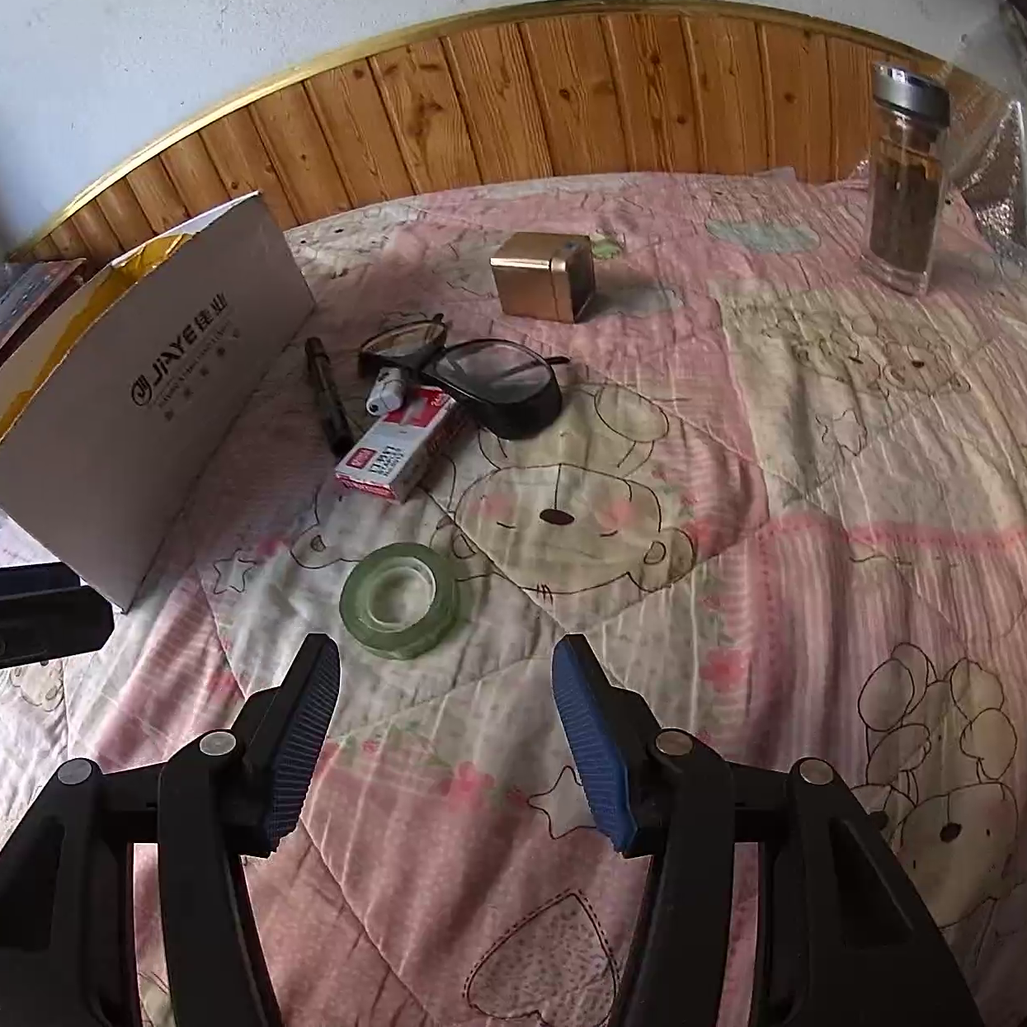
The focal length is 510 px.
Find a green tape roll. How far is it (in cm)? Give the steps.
Position in the image: (401, 596)
Opposite edges: (359, 642), (443, 558)
Span in pixels = √((443 - 359)² + (642 - 558)²) = 119 px
True span ≈ 4.8 cm
Distance = focal length × true span / span in pixels = 510 × 4.8 / 119 = 20.6 cm
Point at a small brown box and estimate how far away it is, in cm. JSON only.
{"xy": [543, 272], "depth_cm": 27.7}
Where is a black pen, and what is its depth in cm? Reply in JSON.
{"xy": [336, 429], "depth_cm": 27.2}
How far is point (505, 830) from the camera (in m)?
0.139
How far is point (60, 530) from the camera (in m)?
0.204
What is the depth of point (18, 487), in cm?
17.8
